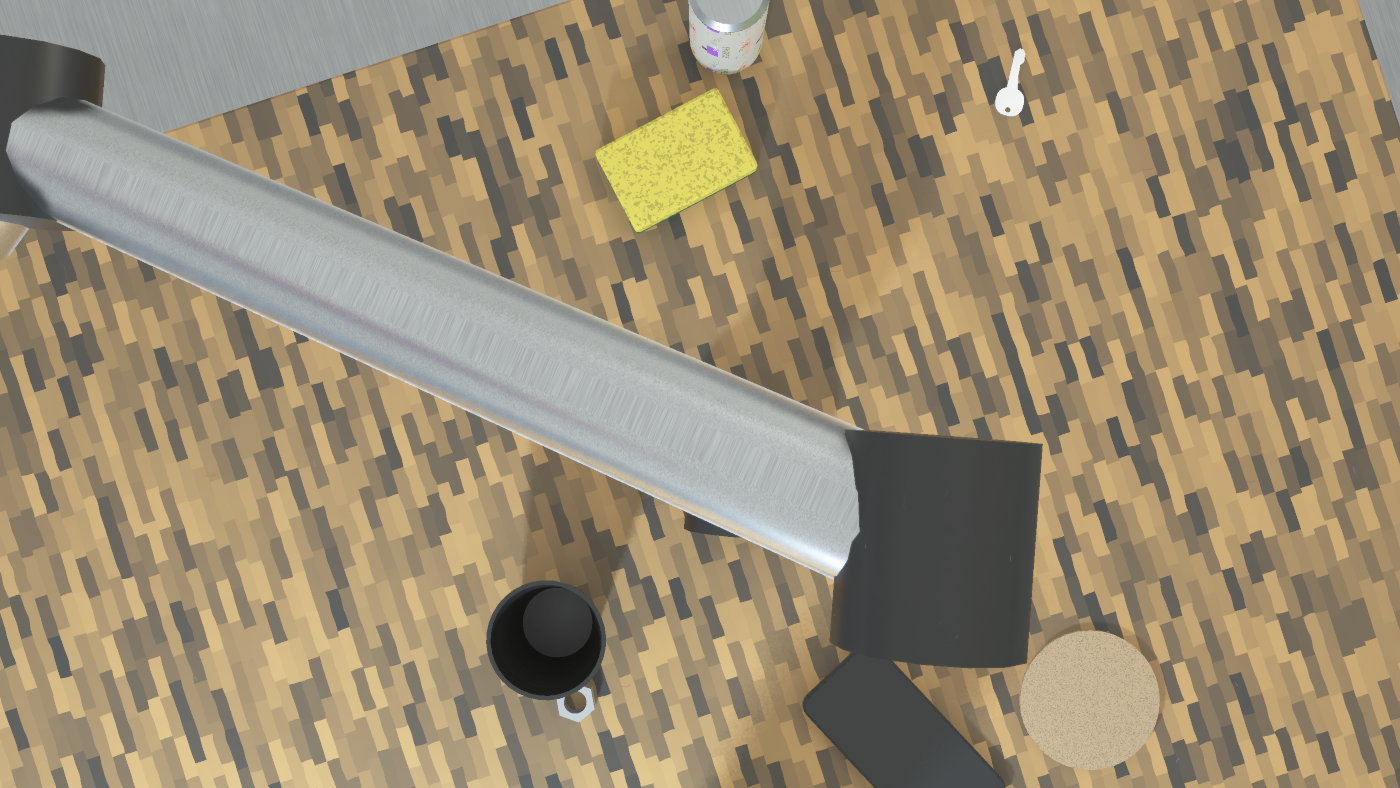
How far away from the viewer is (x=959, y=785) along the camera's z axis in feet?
3.578

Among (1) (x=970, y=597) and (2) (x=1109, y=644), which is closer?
(1) (x=970, y=597)

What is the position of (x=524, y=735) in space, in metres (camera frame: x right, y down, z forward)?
(-0.128, 0.250, 1.099)

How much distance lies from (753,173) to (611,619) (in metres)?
0.342

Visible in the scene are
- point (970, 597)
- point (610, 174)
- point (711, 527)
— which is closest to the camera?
point (970, 597)

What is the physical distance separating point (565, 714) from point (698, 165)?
40.7cm

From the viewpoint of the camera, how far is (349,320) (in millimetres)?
611

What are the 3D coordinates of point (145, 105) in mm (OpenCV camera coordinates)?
(-723, -376, 1960)

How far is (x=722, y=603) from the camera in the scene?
43.29 inches

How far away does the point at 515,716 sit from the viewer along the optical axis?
1099 millimetres

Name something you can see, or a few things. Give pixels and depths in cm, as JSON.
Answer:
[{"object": "nut", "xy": [580, 712], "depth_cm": 108.6}, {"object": "cup", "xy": [546, 640], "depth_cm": 109.5}]

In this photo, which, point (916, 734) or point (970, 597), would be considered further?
point (916, 734)

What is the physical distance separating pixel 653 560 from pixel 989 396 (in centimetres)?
27.4

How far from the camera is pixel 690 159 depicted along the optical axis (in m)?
1.076

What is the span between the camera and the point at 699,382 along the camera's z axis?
57.1 cm

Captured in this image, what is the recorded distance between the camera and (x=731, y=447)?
555mm

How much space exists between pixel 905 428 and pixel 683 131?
0.883 feet

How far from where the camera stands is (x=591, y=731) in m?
1.099
